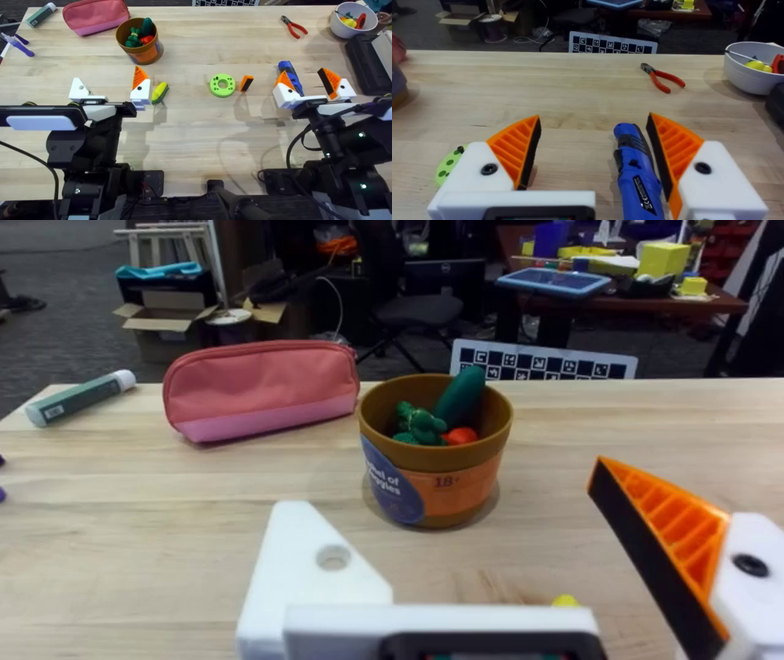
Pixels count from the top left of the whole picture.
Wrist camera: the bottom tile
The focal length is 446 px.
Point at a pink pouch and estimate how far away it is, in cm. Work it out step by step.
Location: (261, 385)
Opposite edges: (164, 402), (356, 371)
Size in the image = √((356 - 164)² + (402 - 371)²) = 194 px
Real size ≈ 23.3 cm
Distance from the camera = focal length · real size / size in the image = 446 · 23.3 / 194 = 53.6 cm
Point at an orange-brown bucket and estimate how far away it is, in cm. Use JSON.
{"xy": [432, 453], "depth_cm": 35.5}
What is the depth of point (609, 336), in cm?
336.2
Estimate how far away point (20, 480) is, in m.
0.47
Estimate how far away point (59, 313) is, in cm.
401.2
